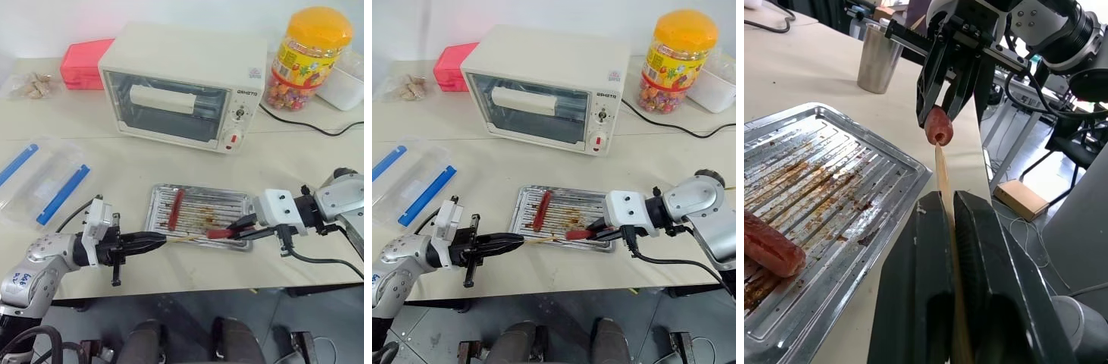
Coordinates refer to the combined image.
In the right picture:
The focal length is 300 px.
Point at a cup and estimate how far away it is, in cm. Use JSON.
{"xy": [879, 58], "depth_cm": 43.7}
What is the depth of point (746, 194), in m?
0.198
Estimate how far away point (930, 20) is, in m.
0.234
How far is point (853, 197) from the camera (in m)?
0.235
